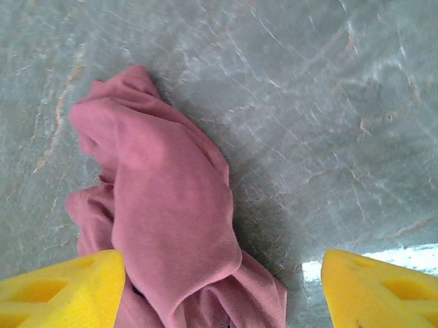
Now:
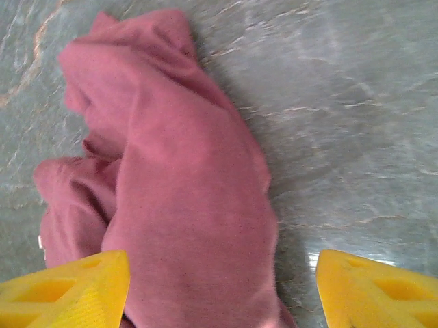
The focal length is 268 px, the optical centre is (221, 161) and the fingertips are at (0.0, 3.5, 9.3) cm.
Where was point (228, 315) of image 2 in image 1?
[197, 260]
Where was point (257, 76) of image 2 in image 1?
[202, 95]
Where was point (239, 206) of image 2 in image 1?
[194, 184]
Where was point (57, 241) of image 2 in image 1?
[86, 249]
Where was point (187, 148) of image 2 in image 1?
[152, 152]
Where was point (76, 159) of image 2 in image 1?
[92, 187]
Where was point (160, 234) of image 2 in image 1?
[143, 214]
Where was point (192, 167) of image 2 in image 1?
[157, 163]
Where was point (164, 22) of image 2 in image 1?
[128, 75]
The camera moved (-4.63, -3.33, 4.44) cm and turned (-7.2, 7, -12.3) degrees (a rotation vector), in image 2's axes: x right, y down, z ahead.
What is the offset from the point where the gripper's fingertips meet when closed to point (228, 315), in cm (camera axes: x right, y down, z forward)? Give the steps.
In image 1: (197, 260)
Lens distortion: small
Corrected for the turn = (197, 260) rotated by (7.2, -7, 12.3) degrees = (148, 215)
Shift in y = 215 − 315 = -100 px
Pixels from centre = 215 − 161 = 54 px
Depth = (focal length × move down − pixels from centre × move ahead) / shift = (268 × (-3.33) − 54 × 4.44) / (-100) = (-892.44 − 239.76) / (-100) = -1132.2 / (-100) = 11.3 cm
Right of the camera = (x − centre x) × depth / focal length = (228 − 221) × 11.3 / 268 = 0.3 cm
Down from the camera = (y − centre y) × depth / focal length = (315 − 161) × 11.3 / 268 = 6.5 cm
From the fingertips = (right, down, depth) − fingertips = (0.3, 6.5, 11.3) − (0.0, 3.5, 9.3) = (0.3, 3.0, 2.0) cm
Would the fingertips close on that exact spot? no
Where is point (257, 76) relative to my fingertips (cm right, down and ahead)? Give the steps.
In image 1: (202, 95)
Lens distortion: small
Corrected for the turn = (202, 95) rotated by (7.2, -7, 12.3) degrees = (187, 51)
Shift in x = 187 − 257 = -70 px
Pixels from centre = 187 − 221 = -34 px
Depth = (focal length × move right − pixels from centre × move ahead) / shift = (268 × (-4.63) − (-34) × 4.44) / (-70) = (-1240.84 − (-150.96)) / (-70) = -1089.88 / (-70) = 15.6 cm
Right of the camera = (x − centre x) × depth / focal length = (257 − 221) × 15.6 / 268 = 2.1 cm
Down from the camera = (y − centre y) × depth / focal length = (76 − 161) × 15.6 / 268 = -4.9 cm
From the fingertips = (right, down, depth) − fingertips = (2.1, -4.9, 15.6) − (0.0, 3.5, 9.3) = (2.1, -8.4, 6.3) cm
Would the fingertips close on that exact spot? no
